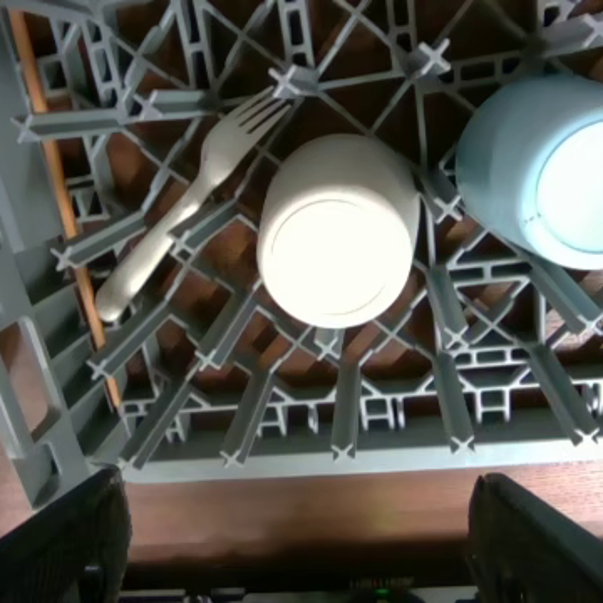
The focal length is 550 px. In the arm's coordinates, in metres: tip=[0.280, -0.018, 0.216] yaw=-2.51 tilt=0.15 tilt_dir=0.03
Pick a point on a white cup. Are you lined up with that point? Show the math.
White cup: at (340, 218)
Where the gripper would land: (339, 289)
Gap right in the image ≈ 0.000 m
Gap up in the image ≈ 0.027 m
Image right, in the arm's axes = (cos(yaw), sin(yaw)) = (cos(-2.51), sin(-2.51)) = (-0.807, -0.590)
Image up, in the arm's axes = (-sin(yaw), cos(yaw)) = (0.590, -0.807)
Move = gap right × image right + gap up × image up = 0.000 × (-0.807, -0.590) + 0.027 × (0.590, -0.807) = (0.016, -0.022) m
Target = tip + move = (0.280, -0.018) + (0.016, -0.022) = (0.296, -0.040) m
Length of the move = √(0.016² + (-0.022)²) = 0.027 m
Lined up (within 0.02 m)? 0.027 ≥ 0.02, so no
